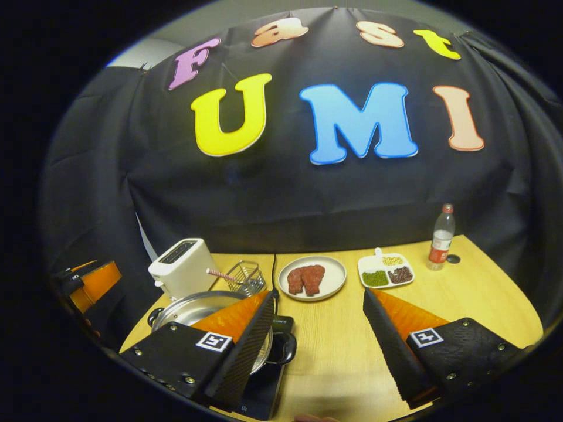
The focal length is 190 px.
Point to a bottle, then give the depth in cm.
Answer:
(441, 237), 36.4 cm

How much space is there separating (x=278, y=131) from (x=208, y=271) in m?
0.492

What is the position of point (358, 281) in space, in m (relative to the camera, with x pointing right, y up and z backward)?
(0.213, -0.233, -0.471)

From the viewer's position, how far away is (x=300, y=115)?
508 millimetres

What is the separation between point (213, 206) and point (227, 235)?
0.462 ft

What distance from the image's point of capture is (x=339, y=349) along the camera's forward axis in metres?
0.277

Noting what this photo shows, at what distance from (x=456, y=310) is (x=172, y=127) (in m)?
1.173

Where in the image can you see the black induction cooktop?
(261,388)

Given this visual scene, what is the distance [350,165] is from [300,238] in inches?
13.00

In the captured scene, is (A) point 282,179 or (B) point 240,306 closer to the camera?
(B) point 240,306

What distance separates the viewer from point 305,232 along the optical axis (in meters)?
0.646

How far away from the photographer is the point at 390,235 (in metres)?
0.571

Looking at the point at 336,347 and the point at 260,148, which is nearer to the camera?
the point at 336,347

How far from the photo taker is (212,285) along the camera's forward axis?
0.556m

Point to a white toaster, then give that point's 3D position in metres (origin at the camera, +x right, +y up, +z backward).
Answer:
(181, 275), at (-0.285, -0.195, -0.438)

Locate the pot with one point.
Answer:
[187,308]

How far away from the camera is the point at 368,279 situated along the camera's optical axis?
1.488 ft

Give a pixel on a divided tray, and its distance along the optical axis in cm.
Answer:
(386, 272), 45.2 cm

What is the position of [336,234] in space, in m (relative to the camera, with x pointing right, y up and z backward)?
(0.189, -0.091, -0.620)

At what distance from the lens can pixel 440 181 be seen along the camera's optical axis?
1.492 feet

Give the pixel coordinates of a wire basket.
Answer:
(245, 276)

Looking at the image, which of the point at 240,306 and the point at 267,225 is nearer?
the point at 240,306

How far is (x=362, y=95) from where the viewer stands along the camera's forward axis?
0.436 meters
